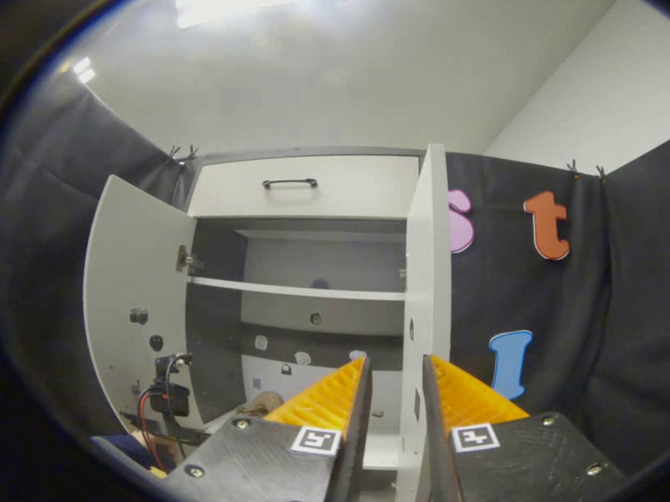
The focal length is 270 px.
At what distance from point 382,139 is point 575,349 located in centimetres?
246.0

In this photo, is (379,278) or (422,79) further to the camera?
(422,79)

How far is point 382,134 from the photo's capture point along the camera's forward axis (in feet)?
7.49

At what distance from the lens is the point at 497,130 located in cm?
196.1

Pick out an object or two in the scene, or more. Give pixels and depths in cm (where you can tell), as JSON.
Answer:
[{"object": "dark handle", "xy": [313, 183], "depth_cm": 51.7}, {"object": "red cable", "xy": [143, 419]}, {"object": "blue sleeve", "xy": [119, 444]}]

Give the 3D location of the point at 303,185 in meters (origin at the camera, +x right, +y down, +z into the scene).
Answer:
(-0.069, -0.148, 0.528)

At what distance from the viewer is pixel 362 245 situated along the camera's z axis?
781mm

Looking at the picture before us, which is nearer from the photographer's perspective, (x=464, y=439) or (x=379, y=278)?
(x=464, y=439)

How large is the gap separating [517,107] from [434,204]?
2.45 metres

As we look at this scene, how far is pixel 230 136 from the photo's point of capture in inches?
91.44

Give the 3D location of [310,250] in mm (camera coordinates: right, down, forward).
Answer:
(-75, -1, 807)

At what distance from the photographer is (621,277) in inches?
19.67

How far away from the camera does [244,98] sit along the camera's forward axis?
180.3 cm

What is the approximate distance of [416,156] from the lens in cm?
51.6

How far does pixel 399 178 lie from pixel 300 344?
1.841 ft

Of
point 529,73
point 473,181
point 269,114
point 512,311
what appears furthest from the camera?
point 269,114

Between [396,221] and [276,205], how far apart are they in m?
0.24

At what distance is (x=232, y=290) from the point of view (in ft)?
2.43
